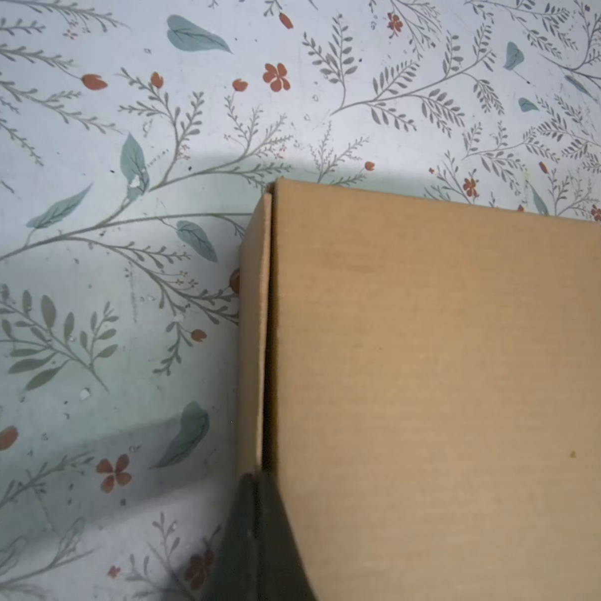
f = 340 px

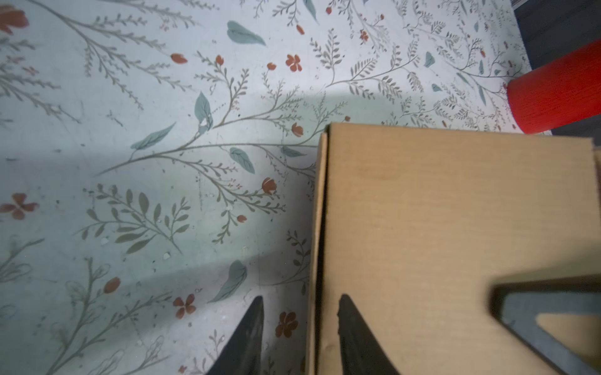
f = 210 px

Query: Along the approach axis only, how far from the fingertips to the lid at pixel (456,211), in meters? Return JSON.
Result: {"estimate_m": 0.031}
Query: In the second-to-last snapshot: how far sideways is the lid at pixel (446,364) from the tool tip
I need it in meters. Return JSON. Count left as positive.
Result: {"left_m": -0.066}
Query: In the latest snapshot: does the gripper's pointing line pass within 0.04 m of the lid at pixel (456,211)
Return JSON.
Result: {"estimate": false}
